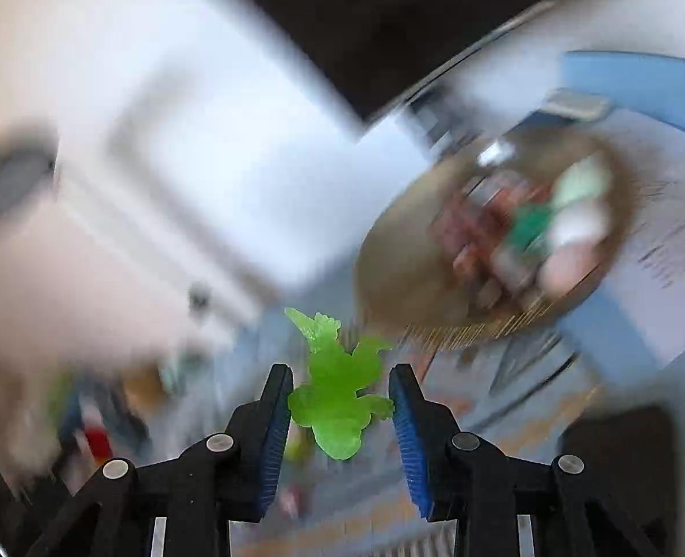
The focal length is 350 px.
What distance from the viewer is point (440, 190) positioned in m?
0.403

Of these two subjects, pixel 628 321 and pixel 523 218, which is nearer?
pixel 628 321

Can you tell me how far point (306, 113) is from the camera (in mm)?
437

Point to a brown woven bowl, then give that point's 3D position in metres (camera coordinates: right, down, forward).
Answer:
(380, 272), at (0.038, -0.006, 0.352)

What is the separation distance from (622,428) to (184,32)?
1.998ft

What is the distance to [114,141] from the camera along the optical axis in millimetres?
421

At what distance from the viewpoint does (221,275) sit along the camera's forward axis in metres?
0.552

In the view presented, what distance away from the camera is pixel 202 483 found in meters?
0.062

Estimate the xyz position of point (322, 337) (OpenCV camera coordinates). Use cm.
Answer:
(-0.6, 1.8, 11.0)

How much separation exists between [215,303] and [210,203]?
0.487ft

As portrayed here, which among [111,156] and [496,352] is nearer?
[496,352]

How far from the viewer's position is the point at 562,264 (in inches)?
8.73

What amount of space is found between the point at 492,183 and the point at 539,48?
0.930ft

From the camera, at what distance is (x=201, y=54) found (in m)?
0.378

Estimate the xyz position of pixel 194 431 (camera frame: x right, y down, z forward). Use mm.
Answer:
(-249, 259, 522)

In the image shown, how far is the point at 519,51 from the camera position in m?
0.392

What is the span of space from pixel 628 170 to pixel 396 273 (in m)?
0.243

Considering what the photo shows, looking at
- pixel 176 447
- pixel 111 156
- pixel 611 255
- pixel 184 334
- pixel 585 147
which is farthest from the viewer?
pixel 184 334
